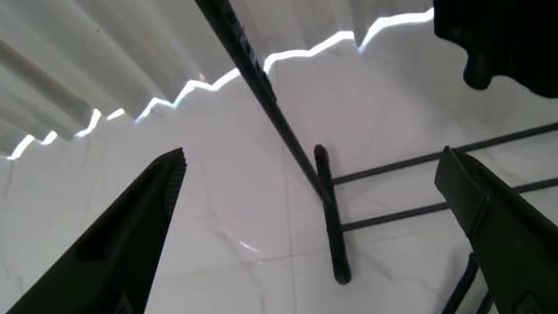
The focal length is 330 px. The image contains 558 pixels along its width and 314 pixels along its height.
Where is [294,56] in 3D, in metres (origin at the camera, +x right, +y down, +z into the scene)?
(0.058, -0.369, 1.234)

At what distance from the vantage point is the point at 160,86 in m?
1.307

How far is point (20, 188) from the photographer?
138.8 centimetres

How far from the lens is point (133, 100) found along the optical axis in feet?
4.466

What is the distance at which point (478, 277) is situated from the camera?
27.92 inches

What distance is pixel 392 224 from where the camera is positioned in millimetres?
828

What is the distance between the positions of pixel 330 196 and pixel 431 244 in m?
0.275

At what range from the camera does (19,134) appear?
1.481 metres

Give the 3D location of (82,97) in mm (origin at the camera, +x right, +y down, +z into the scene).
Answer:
(-789, -239, 1347)

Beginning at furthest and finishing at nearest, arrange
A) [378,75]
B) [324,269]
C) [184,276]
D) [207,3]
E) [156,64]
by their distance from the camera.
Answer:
[156,64] → [378,75] → [184,276] → [324,269] → [207,3]

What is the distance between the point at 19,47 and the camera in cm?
114.3

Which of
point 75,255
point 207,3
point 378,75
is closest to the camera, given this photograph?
point 75,255

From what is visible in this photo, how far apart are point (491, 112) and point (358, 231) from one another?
1.607ft

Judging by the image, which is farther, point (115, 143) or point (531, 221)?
point (115, 143)

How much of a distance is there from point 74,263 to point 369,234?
2.542 ft

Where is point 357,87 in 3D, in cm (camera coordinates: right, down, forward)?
(25.7, -22.7, 108.6)

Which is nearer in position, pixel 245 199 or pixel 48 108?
pixel 245 199

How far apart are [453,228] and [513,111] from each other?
37.6cm

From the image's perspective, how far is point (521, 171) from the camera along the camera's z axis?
2.592ft

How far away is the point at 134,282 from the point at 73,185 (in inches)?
52.97

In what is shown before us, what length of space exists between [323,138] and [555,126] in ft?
1.956

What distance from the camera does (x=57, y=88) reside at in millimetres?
1327
